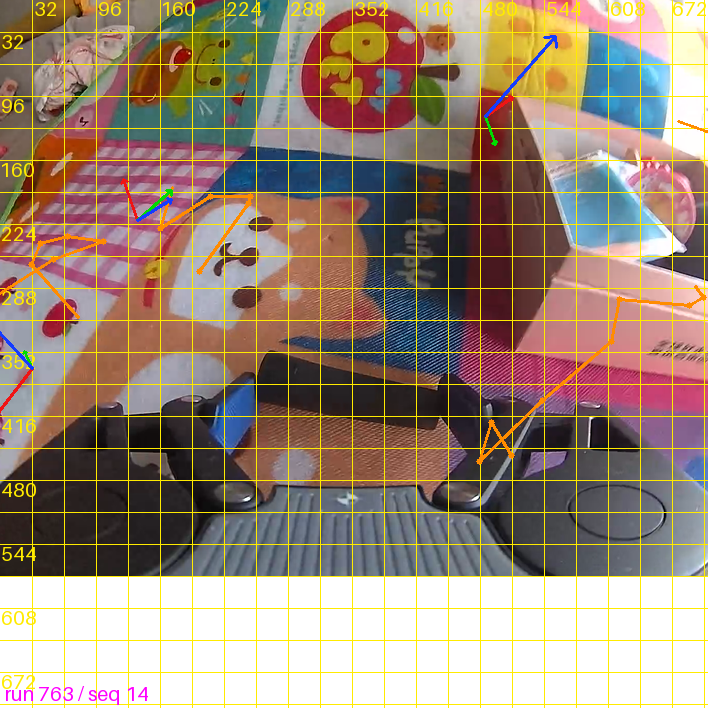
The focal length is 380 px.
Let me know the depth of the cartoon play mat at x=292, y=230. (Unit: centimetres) Approx. 24.4 centimetres.
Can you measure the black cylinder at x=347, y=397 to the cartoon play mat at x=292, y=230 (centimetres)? Approx. 13.1 centimetres.
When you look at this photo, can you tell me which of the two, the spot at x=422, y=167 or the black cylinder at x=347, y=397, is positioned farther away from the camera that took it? The spot at x=422, y=167.
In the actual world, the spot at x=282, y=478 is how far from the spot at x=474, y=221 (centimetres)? Approx. 19.9 centimetres.
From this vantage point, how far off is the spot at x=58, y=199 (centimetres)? Approx. 29.7 centimetres.
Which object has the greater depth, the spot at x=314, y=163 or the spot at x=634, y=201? The spot at x=314, y=163.
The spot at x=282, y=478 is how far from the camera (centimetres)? Approx. 13.8 centimetres.
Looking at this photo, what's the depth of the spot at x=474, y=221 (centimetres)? Approx. 25.1 centimetres.
